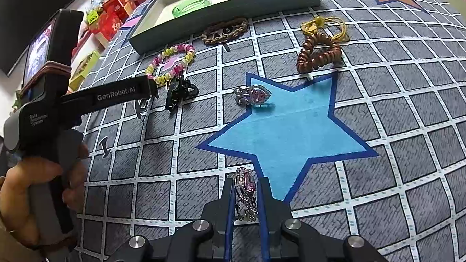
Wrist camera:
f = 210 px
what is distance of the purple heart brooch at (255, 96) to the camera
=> 173 mm
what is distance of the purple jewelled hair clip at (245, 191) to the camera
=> 127 mm
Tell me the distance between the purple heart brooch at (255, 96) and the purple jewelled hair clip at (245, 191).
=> 82 mm
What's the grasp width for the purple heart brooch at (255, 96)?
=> 18 mm
